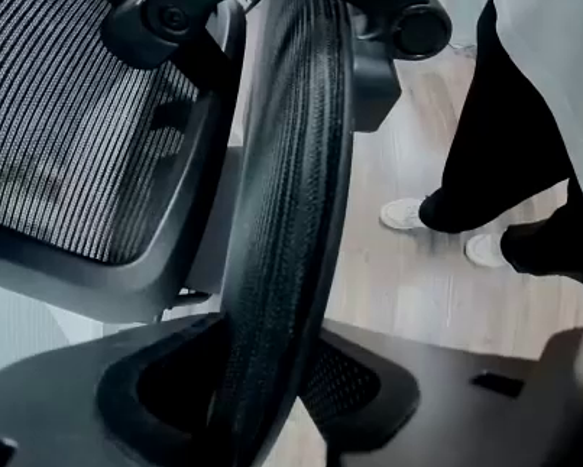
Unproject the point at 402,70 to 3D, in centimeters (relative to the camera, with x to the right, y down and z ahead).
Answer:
(55.5, -75.0, 83.7)

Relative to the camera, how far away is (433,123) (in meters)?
0.77

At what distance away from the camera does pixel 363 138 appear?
869mm

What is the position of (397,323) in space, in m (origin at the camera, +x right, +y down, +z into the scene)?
(0.376, 0.317, 0.732)

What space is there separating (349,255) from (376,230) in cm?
13.7

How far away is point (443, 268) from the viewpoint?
0.71 meters

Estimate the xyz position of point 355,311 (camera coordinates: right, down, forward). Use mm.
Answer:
(237, 287, 790)

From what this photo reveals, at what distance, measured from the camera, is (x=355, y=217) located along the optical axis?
846 mm

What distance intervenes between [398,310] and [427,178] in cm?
49.0

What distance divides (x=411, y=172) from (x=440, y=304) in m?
0.48

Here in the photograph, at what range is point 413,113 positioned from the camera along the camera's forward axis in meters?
0.81

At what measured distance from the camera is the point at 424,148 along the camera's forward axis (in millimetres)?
780

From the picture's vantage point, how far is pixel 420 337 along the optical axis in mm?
694

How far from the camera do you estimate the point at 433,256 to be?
726mm

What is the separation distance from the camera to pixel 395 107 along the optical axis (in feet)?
2.74
